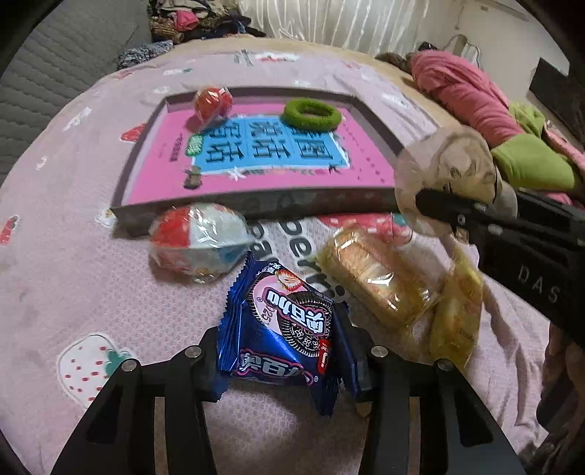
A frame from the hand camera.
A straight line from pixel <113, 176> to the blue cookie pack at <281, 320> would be 24.8 cm long.
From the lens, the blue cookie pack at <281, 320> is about 9.1 cm away.
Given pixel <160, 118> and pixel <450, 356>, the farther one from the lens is pixel <160, 118>.
